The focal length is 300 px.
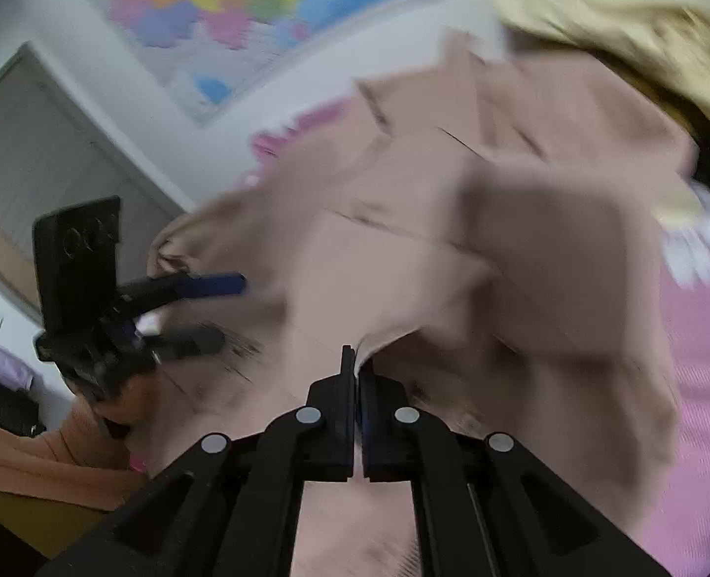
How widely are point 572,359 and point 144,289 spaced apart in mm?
269

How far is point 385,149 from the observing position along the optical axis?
27.8 cm

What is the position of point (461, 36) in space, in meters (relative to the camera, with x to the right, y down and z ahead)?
(0.123, -0.284, 0.241)

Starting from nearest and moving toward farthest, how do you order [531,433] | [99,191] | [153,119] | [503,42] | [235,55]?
[531,433] < [503,42] < [235,55] < [153,119] < [99,191]

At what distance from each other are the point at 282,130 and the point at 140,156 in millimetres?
1176

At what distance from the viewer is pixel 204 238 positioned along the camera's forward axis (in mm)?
380

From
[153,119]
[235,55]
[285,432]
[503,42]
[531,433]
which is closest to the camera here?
[285,432]

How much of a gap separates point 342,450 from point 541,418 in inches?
3.79

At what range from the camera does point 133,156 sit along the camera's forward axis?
1.132 metres

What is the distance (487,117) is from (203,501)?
0.295m

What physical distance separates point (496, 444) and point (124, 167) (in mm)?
1725

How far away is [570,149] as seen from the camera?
15.0 cm

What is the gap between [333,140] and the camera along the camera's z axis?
32.3cm

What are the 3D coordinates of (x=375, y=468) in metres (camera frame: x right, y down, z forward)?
(0.005, 0.044, 0.065)

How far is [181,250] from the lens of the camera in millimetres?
396

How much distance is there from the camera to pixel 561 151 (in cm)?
15.7

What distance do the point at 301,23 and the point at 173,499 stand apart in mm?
513

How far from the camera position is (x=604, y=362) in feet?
0.336

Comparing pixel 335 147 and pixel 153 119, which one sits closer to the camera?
pixel 335 147

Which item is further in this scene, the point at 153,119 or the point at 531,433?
the point at 153,119

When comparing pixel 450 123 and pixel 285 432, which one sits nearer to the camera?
pixel 285 432

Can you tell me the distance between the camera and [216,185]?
1.008 metres

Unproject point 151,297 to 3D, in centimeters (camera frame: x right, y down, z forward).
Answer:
(-14.9, 0.7, 18.7)
